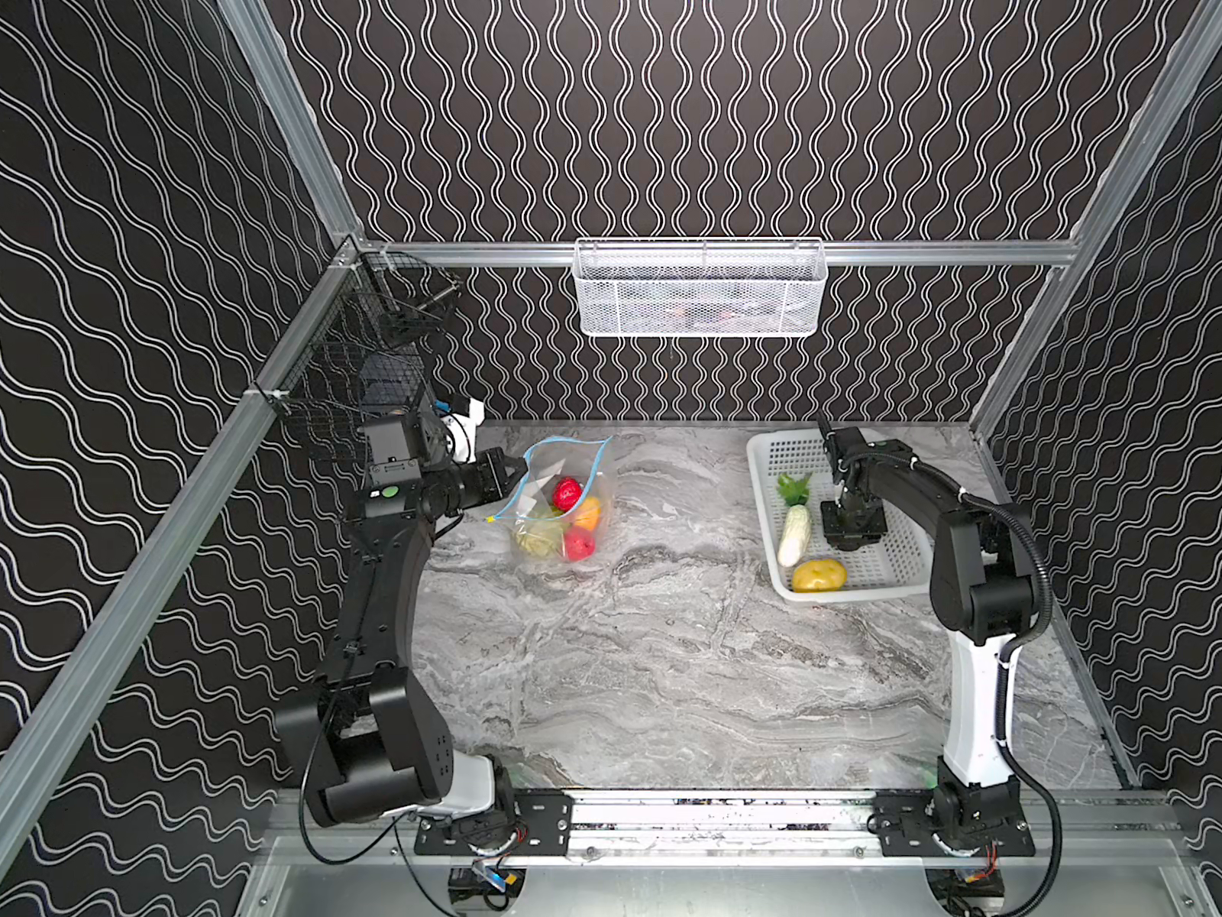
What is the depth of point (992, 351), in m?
1.126
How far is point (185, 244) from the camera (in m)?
0.624
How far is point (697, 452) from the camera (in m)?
1.189
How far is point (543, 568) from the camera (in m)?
1.010
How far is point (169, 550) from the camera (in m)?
0.571
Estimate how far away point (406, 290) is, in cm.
102.2
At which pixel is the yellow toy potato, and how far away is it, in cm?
(813, 576), 93.5 cm
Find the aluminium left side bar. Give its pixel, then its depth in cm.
(153, 558), 56.5 cm
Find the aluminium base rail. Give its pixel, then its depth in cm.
(369, 844), 43.5 cm
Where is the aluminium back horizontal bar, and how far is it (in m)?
(373, 255), 0.926 m
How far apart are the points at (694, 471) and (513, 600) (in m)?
0.423
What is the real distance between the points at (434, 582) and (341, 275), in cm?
51.6
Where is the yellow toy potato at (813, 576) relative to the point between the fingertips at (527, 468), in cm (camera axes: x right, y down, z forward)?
43.7, 17.4, 11.7
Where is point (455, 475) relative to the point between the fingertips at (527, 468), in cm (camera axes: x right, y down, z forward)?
-5.5, 1.3, -12.1
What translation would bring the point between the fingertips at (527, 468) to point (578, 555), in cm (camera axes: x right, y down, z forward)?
4.7, 14.3, 14.6
